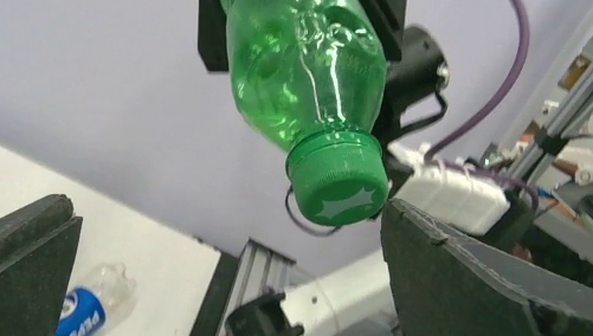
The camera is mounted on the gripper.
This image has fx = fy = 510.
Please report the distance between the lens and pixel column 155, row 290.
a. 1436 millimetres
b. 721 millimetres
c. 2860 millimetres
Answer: b
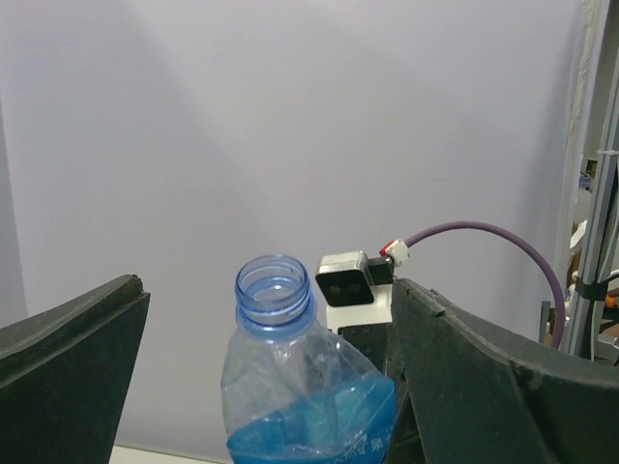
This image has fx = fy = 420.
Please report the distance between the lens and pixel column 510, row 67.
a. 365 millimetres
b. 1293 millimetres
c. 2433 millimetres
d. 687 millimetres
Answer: d
